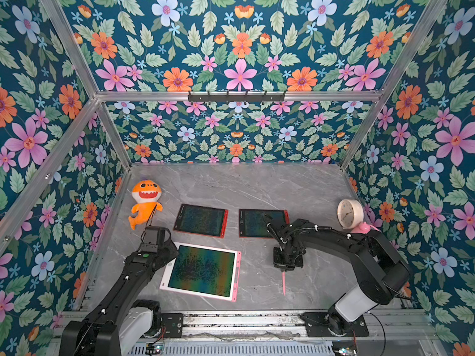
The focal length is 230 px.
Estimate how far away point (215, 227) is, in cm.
99.2
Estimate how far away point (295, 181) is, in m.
1.159
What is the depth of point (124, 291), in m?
0.503
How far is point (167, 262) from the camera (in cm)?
78.2
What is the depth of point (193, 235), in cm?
96.5
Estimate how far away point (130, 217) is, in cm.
97.5
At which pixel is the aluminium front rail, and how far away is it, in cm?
(197, 324), 76.7 cm
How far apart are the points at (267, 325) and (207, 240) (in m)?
0.375
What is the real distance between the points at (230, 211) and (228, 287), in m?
0.334
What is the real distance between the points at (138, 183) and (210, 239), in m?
0.409
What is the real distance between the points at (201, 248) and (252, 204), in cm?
31.5
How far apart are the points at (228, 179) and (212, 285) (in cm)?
51.8
